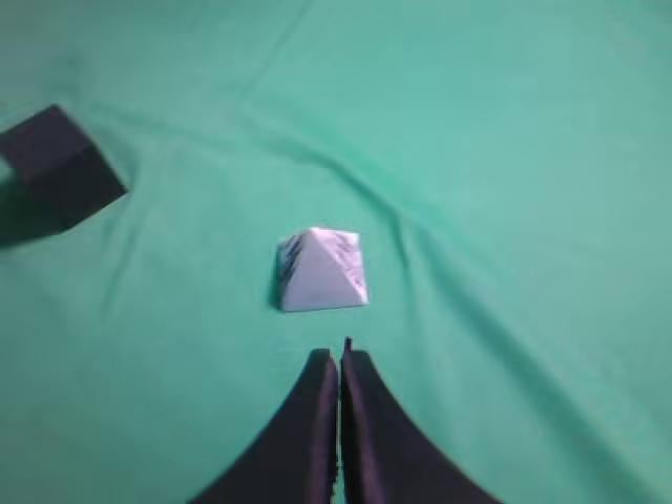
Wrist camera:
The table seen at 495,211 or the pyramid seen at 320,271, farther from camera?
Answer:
the table
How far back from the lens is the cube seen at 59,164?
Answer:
360 millimeters
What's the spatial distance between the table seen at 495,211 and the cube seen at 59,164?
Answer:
318 millimeters
